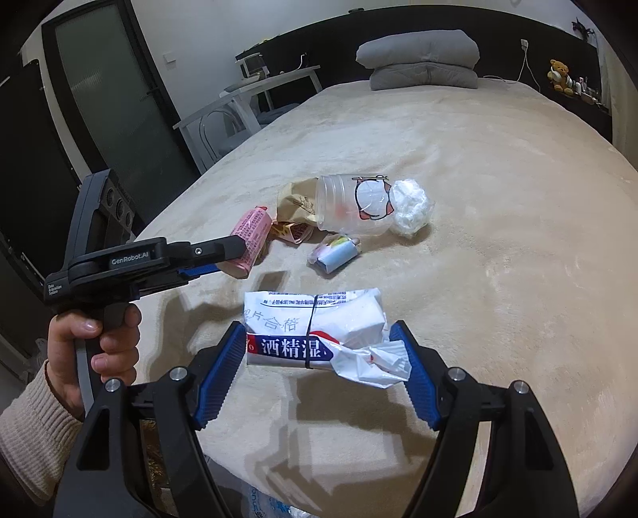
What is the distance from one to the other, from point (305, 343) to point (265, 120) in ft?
6.193

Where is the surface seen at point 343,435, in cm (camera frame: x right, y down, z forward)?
(2.1, 13.4, 15.6)

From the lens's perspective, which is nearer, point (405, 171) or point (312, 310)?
point (312, 310)

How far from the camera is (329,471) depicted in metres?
0.142

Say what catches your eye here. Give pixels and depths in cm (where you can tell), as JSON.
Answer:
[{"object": "clear plastic jar", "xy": [353, 205]}, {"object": "wadded clear plastic film", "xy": [411, 207]}, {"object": "white wet-wipe packet", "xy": [315, 331], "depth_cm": 10.6}]

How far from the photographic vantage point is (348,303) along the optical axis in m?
0.110

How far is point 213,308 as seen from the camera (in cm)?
27.1

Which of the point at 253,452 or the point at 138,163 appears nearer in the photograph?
the point at 253,452

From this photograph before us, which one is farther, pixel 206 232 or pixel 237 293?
pixel 206 232

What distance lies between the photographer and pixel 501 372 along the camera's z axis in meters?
0.132

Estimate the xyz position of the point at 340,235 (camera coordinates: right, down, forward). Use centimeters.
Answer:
(2.6, -3.0, 25.6)

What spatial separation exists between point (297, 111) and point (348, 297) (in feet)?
3.952

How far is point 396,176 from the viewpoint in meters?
0.343

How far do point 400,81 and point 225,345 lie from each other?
144.4cm

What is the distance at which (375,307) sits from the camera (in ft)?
0.345

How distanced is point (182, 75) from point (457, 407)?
6.622ft

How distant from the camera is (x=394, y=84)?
3.331ft

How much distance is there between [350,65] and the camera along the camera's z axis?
1.356 m
